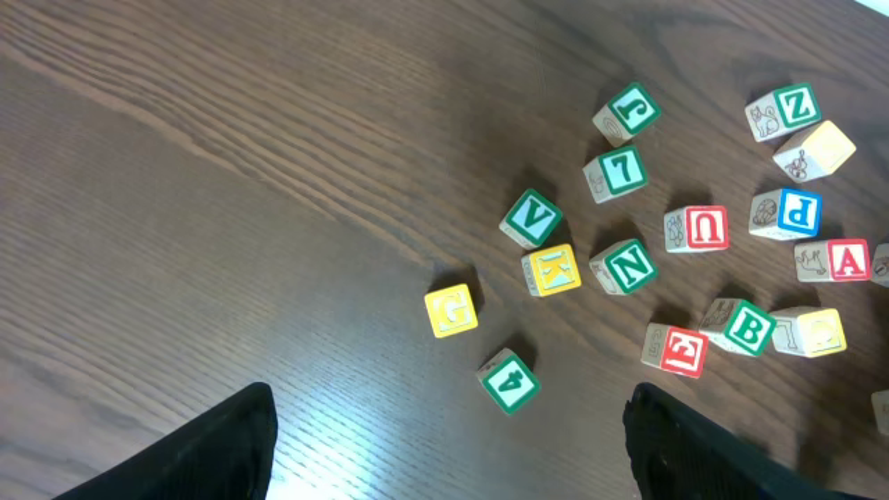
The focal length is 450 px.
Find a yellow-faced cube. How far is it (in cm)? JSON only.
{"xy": [449, 307], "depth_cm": 30.3}
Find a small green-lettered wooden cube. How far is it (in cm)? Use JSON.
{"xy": [507, 379], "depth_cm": 30.0}
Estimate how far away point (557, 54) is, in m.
0.354
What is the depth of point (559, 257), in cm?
30.8
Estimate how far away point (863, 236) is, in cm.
34.9
